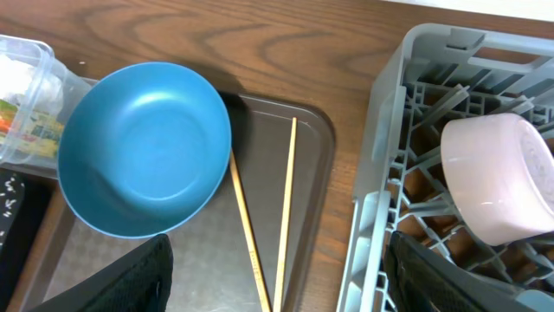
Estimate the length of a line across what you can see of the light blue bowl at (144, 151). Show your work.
Physical size ~ 20.1 cm
Edge pixels: (78, 216), (210, 84)
Size in the image = sqrt((210 - 78)**2 + (216 - 84)**2) = 187 px
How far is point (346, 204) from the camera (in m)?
0.324
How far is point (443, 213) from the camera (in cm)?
29.8
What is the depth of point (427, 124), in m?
0.319
